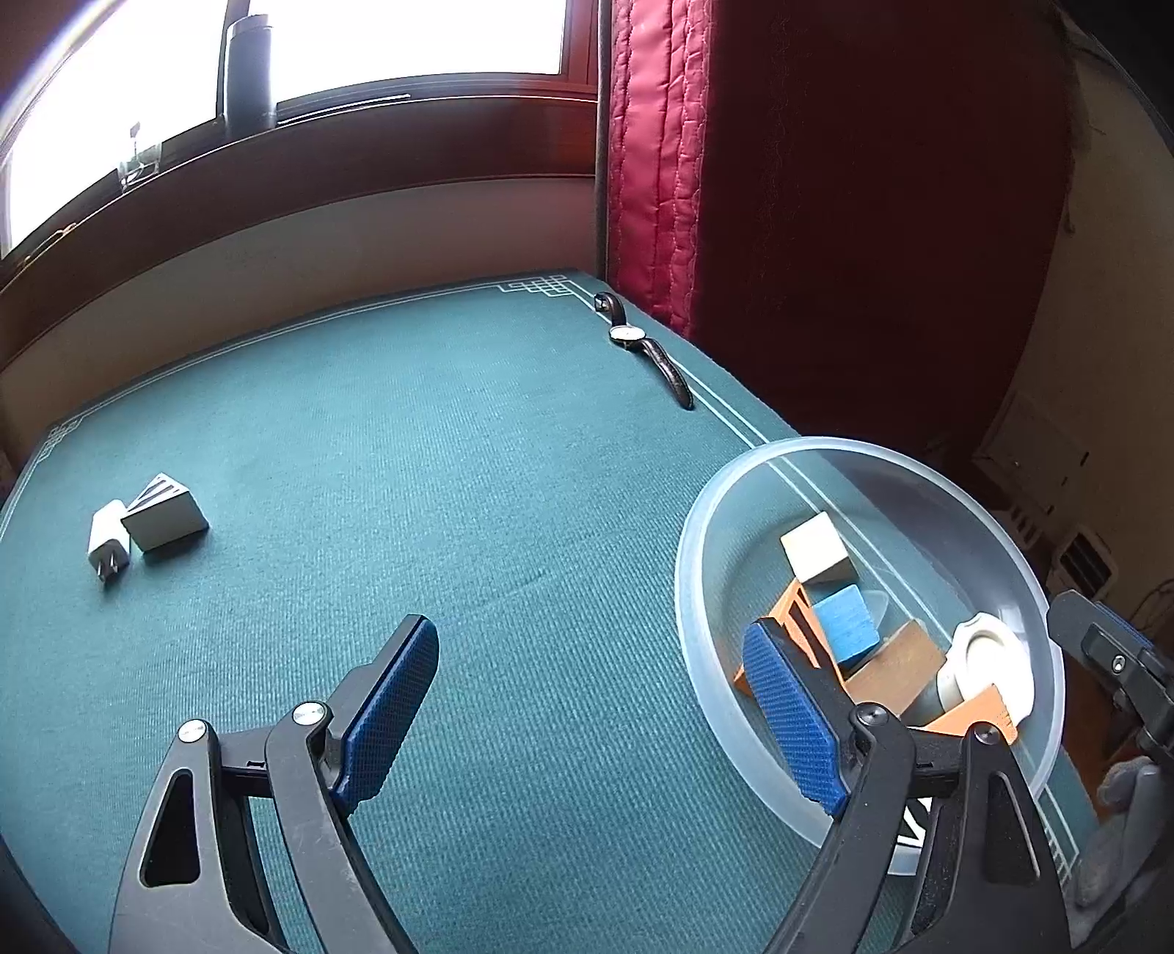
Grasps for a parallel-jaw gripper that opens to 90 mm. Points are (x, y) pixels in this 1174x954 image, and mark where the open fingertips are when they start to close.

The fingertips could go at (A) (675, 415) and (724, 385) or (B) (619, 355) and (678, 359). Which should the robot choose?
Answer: B

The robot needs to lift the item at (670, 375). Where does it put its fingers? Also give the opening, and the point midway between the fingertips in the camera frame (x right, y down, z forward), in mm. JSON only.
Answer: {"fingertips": [[636, 390], [692, 366]], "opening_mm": 65, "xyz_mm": [58, -87, 316]}

